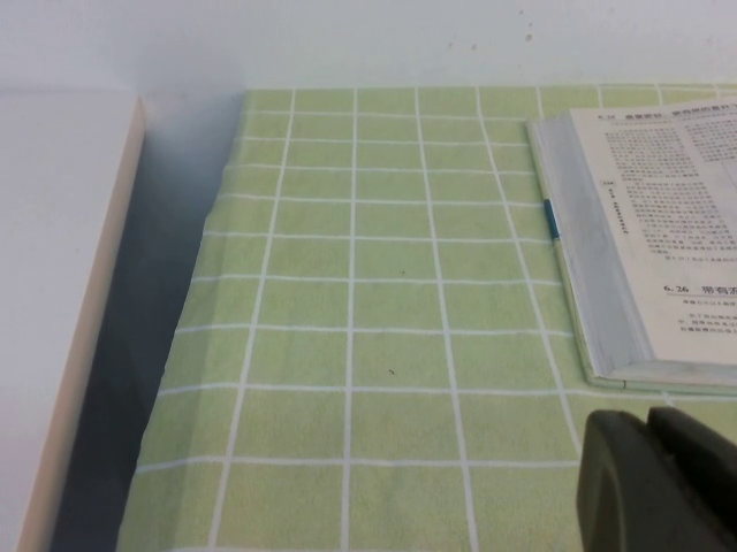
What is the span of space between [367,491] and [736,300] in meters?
0.209

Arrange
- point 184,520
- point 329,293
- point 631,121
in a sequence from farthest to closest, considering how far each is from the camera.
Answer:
point 631,121
point 329,293
point 184,520

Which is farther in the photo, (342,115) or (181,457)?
(342,115)

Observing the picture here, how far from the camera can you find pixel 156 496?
28.1cm

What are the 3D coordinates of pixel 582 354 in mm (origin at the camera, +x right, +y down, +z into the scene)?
(106, 34, 341)

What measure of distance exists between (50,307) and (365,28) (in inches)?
12.48

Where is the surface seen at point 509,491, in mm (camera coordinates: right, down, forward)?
(59, 84, 285)

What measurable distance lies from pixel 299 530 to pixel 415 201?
241mm

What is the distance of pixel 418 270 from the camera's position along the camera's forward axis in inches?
15.61

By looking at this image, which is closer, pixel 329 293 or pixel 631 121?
pixel 329 293

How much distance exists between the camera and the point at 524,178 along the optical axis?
1.555ft

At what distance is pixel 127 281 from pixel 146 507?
44.7 cm

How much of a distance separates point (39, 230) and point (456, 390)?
0.881ft

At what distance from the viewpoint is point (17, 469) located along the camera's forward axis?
11.43 inches

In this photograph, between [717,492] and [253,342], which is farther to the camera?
[253,342]

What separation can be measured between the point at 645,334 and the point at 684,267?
2.39 inches

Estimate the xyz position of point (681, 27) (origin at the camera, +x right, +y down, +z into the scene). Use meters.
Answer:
(0.252, -0.207, 0.559)

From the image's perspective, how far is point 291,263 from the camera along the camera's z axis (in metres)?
0.399

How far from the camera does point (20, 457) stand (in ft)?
0.969

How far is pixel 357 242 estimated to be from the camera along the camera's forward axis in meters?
0.416

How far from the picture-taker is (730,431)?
314 mm

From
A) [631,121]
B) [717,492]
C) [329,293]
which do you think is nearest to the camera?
[717,492]

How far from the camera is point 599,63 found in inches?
22.61
